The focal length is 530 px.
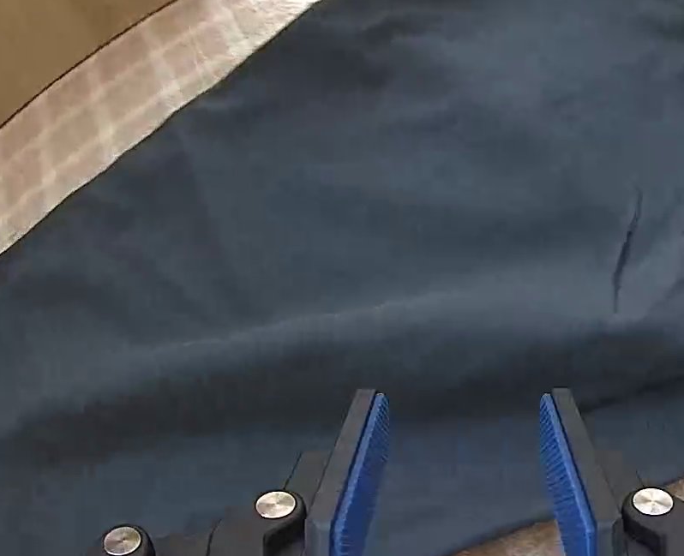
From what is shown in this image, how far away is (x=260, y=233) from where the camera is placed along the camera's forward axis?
221 mm

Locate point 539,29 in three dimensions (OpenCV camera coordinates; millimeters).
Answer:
(92, -123, 225)

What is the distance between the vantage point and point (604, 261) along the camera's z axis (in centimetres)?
18.5

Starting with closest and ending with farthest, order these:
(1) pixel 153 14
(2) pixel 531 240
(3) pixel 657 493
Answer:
1. (3) pixel 657 493
2. (2) pixel 531 240
3. (1) pixel 153 14

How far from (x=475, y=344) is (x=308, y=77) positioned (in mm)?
146

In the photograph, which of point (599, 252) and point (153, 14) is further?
point (153, 14)

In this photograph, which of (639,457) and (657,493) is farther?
(639,457)

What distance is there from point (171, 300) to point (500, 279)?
13.7cm

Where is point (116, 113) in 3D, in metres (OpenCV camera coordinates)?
(-0.132, -0.089, 0.270)

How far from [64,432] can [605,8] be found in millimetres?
336

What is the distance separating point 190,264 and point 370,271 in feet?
0.259

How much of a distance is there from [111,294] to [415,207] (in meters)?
0.143

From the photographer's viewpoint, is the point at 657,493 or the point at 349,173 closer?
the point at 657,493

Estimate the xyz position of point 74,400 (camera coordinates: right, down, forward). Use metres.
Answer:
(-0.126, 0.055, 0.217)

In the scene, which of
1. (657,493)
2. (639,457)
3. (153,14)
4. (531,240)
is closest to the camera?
(657,493)

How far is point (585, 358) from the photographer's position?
0.170 m

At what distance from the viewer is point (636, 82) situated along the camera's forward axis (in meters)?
0.206

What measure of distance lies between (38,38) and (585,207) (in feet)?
1.049

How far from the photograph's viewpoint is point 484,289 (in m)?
0.193

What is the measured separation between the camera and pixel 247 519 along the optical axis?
3.03 inches

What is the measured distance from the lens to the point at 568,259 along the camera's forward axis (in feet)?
0.622

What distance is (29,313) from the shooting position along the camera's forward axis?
0.236m

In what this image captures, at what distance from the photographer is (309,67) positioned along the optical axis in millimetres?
239
